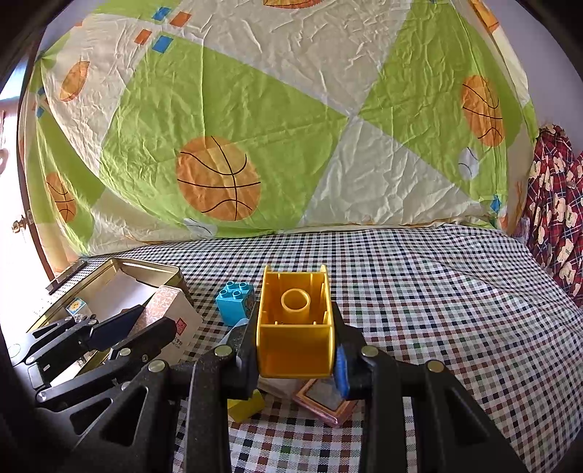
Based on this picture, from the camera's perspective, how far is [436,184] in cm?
34.2

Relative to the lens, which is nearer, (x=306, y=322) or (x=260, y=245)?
(x=306, y=322)

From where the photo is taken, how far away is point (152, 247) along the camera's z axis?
440mm

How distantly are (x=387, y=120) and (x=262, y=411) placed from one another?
16.39 inches

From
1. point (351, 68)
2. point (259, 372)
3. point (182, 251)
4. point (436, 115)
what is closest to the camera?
point (259, 372)

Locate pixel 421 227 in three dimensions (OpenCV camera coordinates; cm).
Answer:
(24.9, -4.5, 38.5)

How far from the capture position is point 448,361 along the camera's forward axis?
0.481 feet

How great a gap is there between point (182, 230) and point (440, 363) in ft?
1.533

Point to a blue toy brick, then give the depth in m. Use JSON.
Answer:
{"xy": [234, 299], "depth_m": 0.209}

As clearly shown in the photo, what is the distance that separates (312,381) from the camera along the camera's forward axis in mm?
144

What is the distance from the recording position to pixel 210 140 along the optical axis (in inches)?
12.62

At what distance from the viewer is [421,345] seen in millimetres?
172

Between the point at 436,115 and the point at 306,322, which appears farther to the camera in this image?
the point at 436,115

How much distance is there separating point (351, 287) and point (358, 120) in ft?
0.853

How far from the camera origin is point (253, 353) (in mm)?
78

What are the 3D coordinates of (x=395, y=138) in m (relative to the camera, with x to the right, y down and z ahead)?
(0.170, -0.188, 0.314)

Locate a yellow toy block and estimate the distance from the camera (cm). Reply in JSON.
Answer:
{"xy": [295, 327], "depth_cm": 8.5}

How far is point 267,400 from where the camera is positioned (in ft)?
0.480

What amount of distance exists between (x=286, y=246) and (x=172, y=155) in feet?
0.867
